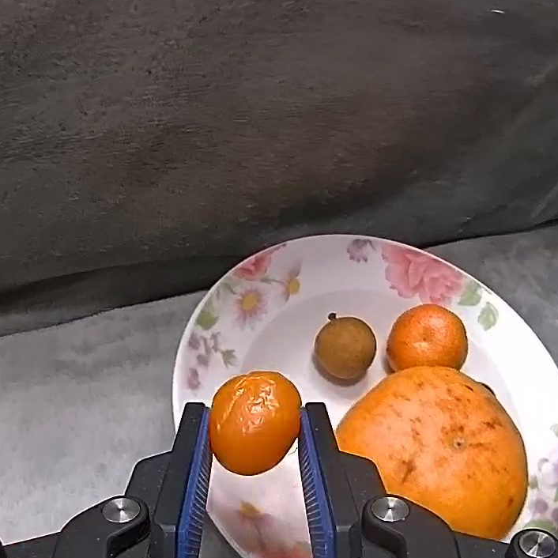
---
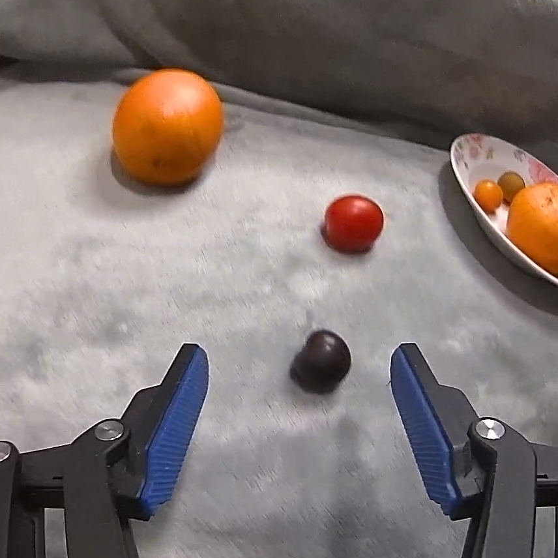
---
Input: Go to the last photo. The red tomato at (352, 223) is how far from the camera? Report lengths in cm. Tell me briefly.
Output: Estimated at 21.3 cm.
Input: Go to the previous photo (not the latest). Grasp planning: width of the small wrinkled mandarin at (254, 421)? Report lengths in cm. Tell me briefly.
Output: That'd be about 2.2 cm.
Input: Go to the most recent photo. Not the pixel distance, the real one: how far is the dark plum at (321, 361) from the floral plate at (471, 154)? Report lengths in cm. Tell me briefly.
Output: Looks like 24.5 cm.
